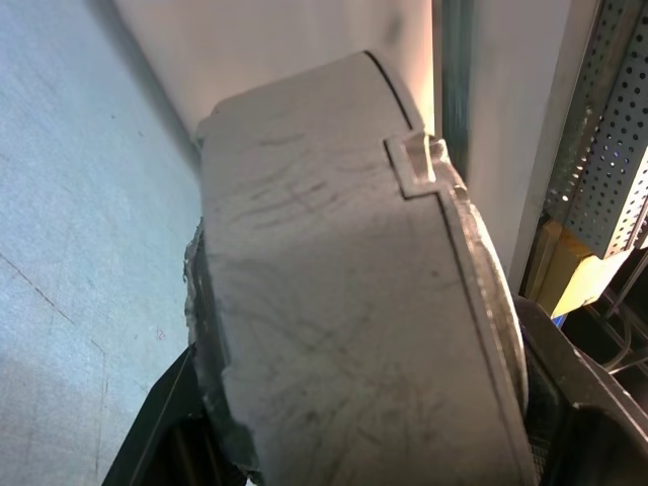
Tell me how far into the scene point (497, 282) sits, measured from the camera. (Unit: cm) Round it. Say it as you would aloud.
six centimetres
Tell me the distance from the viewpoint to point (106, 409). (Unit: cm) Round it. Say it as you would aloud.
seventeen centimetres
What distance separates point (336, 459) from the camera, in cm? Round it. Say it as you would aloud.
six centimetres
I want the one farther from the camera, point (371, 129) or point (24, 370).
point (24, 370)
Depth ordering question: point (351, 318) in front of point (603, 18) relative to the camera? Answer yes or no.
yes
